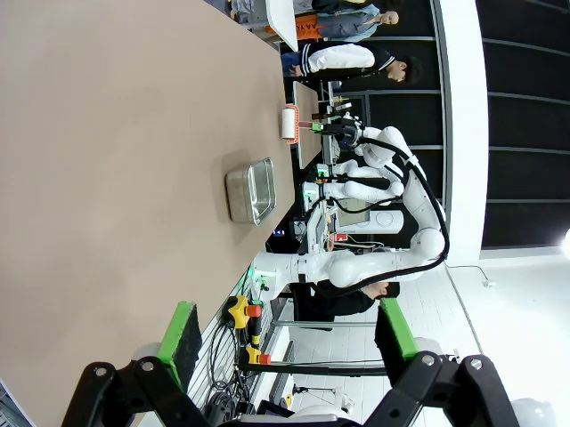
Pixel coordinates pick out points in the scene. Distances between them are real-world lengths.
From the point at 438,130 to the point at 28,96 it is 4.657 m.
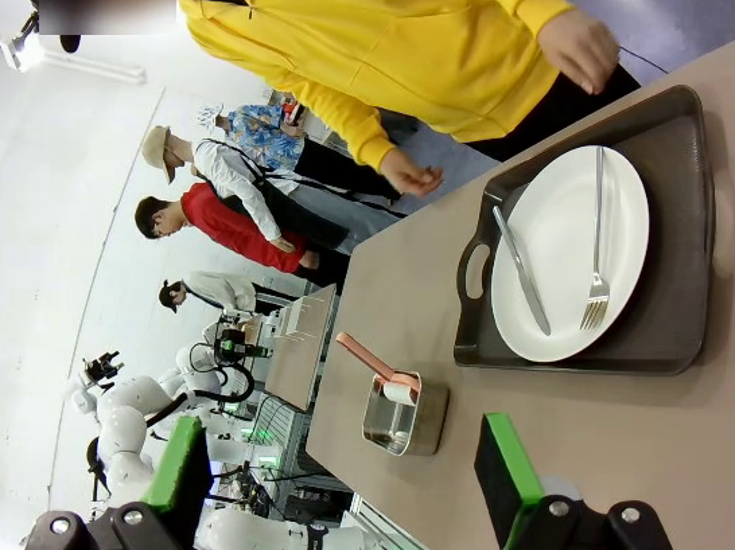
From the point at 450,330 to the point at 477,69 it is 0.414 m.
